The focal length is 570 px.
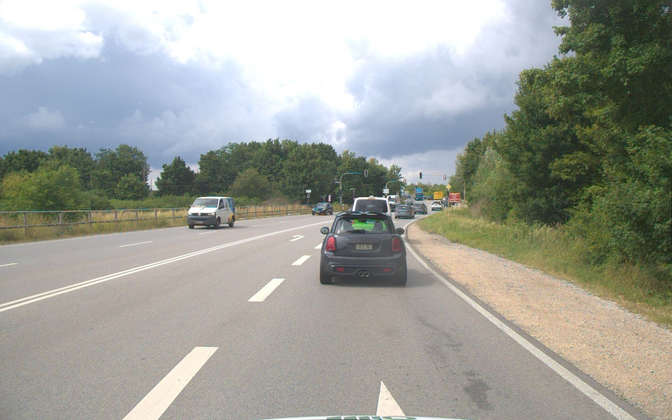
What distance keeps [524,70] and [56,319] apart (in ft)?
34.8

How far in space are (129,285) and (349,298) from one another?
438cm

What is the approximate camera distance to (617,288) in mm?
12831

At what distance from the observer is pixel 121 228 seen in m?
31.6

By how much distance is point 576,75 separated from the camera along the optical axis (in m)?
12.2

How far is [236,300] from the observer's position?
9237 millimetres

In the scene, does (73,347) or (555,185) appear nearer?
(73,347)

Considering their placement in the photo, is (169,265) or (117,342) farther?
(169,265)

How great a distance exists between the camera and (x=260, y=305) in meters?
8.84

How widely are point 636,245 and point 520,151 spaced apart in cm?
2003

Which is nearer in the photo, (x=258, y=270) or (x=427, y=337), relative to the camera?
(x=427, y=337)

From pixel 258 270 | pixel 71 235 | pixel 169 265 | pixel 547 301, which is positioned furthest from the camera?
pixel 71 235

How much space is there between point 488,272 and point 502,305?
5.41 metres

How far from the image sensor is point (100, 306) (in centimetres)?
850

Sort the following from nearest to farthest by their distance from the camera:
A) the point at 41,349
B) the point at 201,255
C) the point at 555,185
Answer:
the point at 41,349, the point at 201,255, the point at 555,185

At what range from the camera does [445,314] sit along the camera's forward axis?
26.5 ft

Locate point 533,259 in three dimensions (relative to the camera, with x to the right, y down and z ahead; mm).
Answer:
(6508, 1721, 19143)

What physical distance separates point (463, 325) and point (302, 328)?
2.07m

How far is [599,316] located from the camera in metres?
9.00

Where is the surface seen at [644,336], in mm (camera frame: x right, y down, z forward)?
(4067, 1667, 7597)

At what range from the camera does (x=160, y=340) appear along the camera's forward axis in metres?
6.37

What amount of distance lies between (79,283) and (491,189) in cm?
3646

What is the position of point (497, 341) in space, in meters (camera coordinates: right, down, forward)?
(1.80, 1.48, 6.52)
